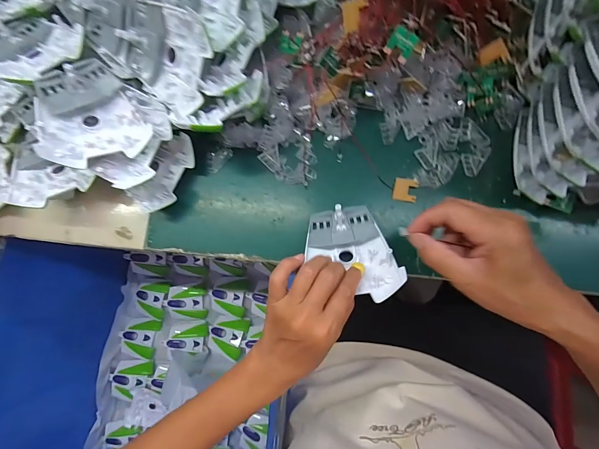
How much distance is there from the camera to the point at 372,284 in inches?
12.16

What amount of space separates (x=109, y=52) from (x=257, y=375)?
1.283 feet

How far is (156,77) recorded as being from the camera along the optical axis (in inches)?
13.30

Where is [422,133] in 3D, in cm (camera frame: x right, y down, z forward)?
(14.5, -10.8, 35.5)

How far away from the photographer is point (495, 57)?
319mm

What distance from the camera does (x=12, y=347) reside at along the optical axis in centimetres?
48.9

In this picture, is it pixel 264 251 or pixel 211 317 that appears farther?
pixel 211 317

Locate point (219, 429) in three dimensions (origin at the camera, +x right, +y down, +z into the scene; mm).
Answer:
(-76, 193, 282)

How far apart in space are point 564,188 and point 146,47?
45.7cm

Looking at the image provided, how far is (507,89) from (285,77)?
25.3 cm

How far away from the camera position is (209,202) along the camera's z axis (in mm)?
380

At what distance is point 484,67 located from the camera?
1.085ft

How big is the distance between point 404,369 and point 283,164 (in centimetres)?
30.6

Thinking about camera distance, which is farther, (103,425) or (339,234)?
(103,425)

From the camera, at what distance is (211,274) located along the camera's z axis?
0.74 m

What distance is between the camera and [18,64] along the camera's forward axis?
0.34m

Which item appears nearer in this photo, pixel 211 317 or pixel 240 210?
pixel 240 210

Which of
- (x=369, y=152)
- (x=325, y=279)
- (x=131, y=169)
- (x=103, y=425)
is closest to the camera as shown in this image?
(x=325, y=279)

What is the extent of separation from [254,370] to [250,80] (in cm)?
29.7

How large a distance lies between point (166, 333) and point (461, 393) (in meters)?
0.64

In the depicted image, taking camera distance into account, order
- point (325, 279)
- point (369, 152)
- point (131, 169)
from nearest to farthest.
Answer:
point (325, 279), point (131, 169), point (369, 152)

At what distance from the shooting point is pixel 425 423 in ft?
1.02

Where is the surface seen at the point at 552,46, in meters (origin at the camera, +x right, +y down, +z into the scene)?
(0.246, -0.174, 0.292)
